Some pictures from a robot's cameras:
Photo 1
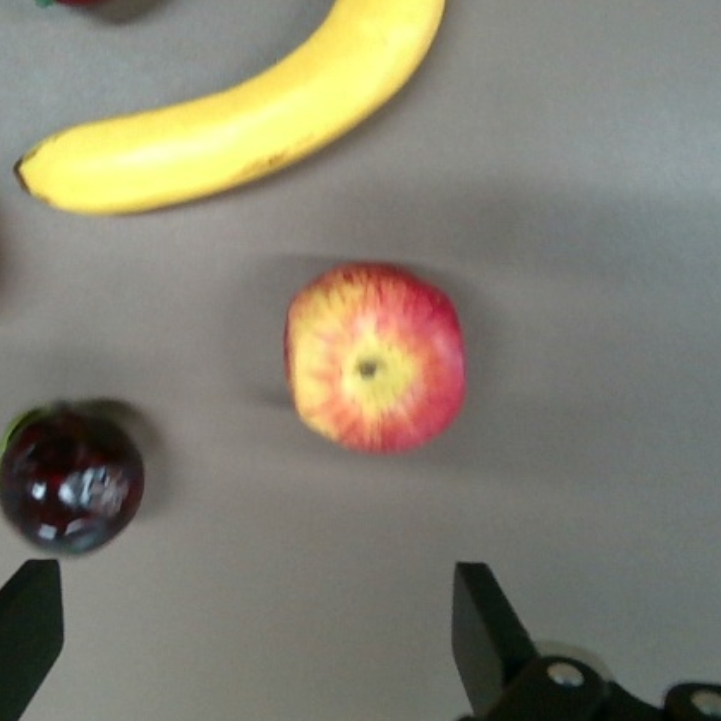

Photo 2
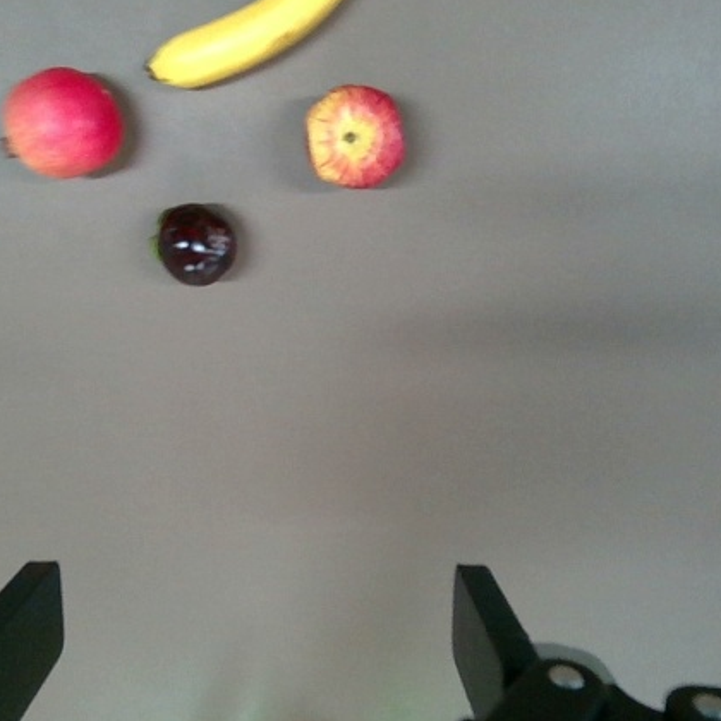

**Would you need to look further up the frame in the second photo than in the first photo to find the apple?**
Yes.

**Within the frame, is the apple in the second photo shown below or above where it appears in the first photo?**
Above.

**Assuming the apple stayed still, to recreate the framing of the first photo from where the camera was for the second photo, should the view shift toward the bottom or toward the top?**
Toward the top.

